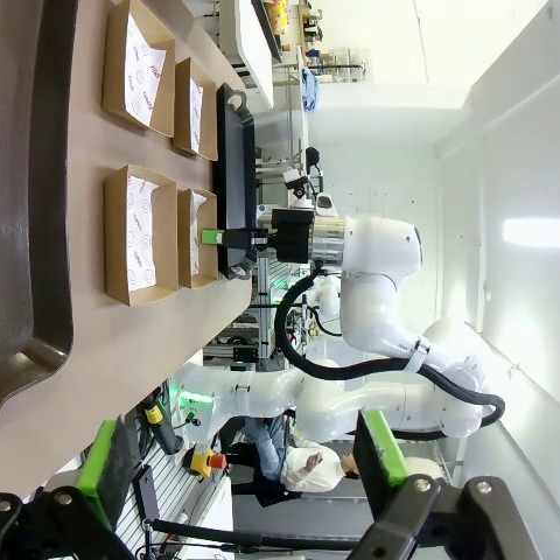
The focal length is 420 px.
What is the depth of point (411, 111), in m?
3.97
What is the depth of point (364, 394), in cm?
87.9
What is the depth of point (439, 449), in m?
4.31
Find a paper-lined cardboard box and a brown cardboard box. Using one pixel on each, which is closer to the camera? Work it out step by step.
Paper-lined cardboard box: at (195, 133), depth ≈ 63.0 cm
Brown cardboard box: at (163, 195), depth ≈ 52.3 cm
Comparison: 52.3 < 63.0
Closer: brown cardboard box
